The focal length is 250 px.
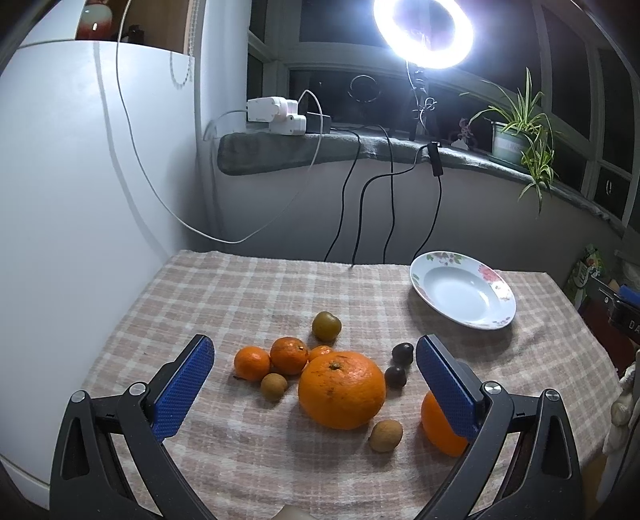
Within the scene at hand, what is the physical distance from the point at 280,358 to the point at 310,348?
0.162 feet

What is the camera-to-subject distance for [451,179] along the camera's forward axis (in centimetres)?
44.1

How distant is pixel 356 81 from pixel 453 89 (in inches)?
19.36

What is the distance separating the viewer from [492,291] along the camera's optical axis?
31.6 centimetres

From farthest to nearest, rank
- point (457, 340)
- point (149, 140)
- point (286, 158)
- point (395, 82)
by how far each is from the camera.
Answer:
point (395, 82)
point (286, 158)
point (149, 140)
point (457, 340)

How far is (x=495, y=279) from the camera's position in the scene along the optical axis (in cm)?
32.6

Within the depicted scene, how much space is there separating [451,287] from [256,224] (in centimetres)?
41.3

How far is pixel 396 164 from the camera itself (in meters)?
0.439

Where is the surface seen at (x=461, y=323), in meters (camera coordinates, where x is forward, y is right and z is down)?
(0.246, 0.170, 0.066)

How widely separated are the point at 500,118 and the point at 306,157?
71.7 cm

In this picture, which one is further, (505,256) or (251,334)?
(505,256)

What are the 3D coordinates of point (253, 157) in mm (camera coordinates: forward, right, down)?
(449, -124, -217)

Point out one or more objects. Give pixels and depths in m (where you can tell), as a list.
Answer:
- big orange (342, 389): 0.165 m
- white flowered plate (464, 294): 0.330 m
- white cabinet (80, 159)
- greenish fruit (326, 326): 0.262 m

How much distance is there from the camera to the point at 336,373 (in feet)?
0.581

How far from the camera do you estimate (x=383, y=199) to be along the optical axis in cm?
48.3

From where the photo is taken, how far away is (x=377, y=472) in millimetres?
144

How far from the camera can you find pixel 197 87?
36.7cm

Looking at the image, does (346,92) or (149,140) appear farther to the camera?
(346,92)
